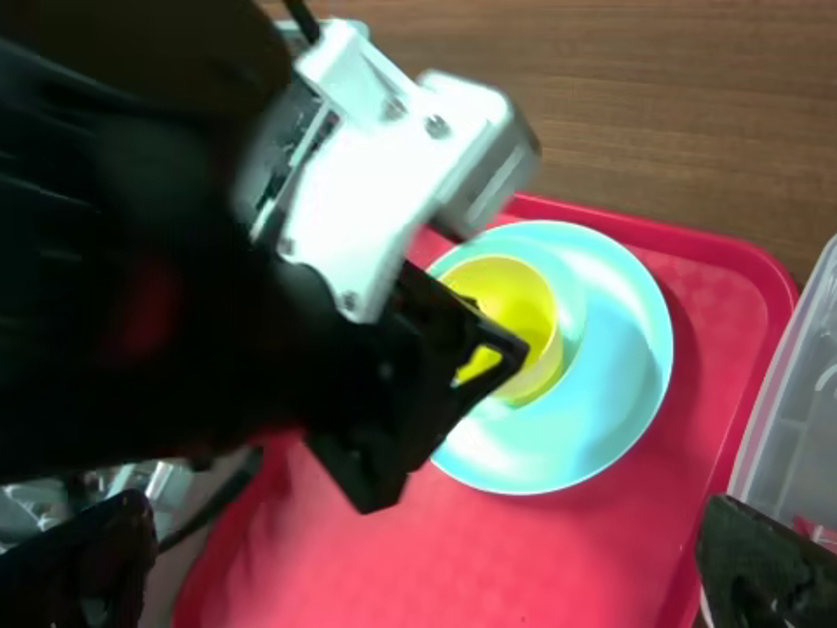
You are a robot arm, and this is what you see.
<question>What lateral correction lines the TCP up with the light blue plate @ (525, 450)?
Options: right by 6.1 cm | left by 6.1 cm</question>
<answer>right by 6.1 cm</answer>
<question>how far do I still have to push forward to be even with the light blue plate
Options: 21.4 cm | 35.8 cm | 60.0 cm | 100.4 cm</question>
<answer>21.4 cm</answer>
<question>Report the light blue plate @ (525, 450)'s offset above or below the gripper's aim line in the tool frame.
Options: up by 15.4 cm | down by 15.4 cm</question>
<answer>down by 15.4 cm</answer>
